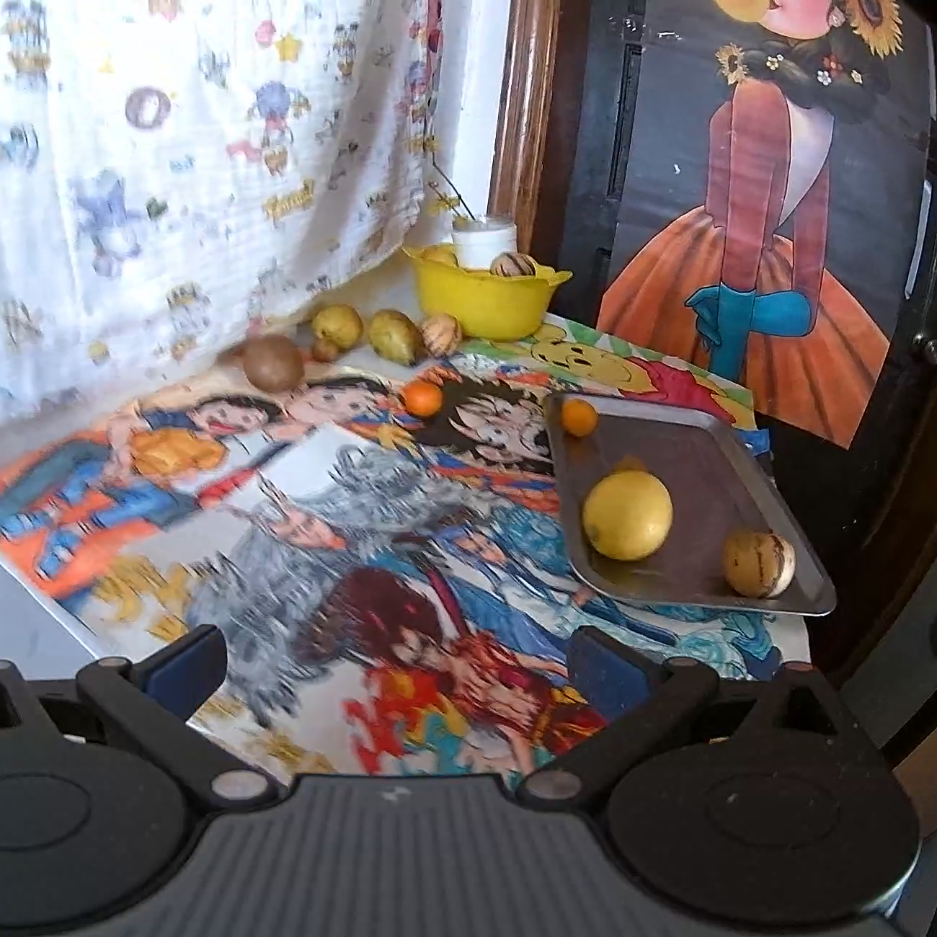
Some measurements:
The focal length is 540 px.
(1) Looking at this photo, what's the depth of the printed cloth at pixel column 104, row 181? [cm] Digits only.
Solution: 26
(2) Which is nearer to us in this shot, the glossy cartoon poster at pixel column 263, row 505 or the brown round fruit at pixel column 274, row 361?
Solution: glossy cartoon poster
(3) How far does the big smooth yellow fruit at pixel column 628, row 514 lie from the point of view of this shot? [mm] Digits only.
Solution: 295
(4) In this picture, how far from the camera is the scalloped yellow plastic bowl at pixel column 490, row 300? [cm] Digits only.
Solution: 60
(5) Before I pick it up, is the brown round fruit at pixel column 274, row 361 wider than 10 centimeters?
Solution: no
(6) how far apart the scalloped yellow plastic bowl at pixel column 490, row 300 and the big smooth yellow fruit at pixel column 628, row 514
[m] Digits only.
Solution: 0.39
